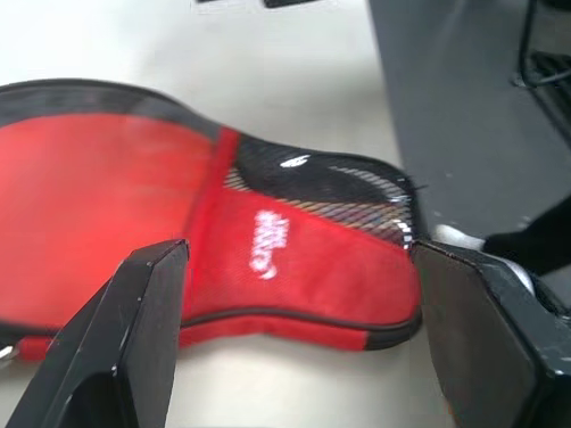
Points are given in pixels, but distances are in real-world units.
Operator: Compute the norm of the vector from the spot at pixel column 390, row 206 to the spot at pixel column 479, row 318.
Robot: Roughly 14.3 cm.
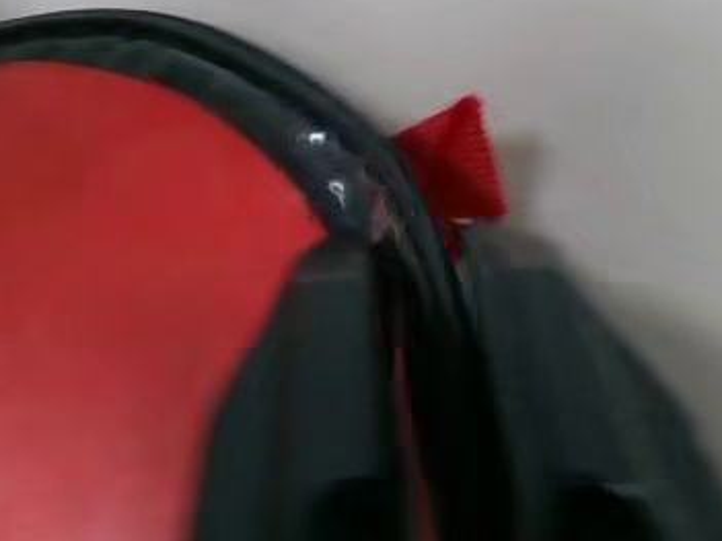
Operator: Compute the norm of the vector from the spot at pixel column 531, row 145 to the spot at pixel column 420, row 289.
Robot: Roughly 4.1 cm.
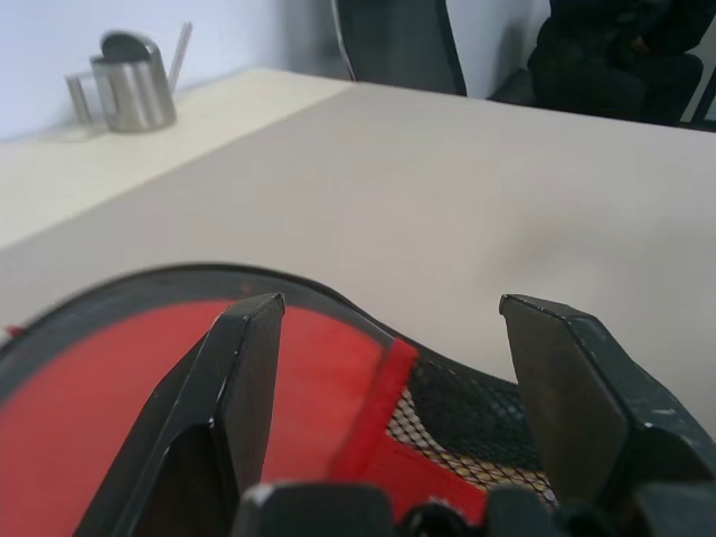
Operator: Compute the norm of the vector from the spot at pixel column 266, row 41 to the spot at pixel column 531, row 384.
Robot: Roughly 78.8 cm.
